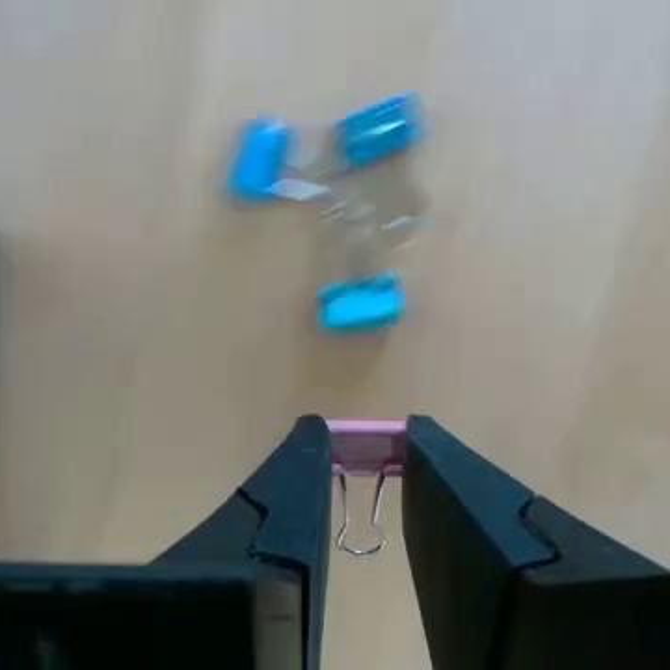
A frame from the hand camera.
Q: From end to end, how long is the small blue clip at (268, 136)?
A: The estimate for the length of the small blue clip at (268, 136) is 1.6 cm.
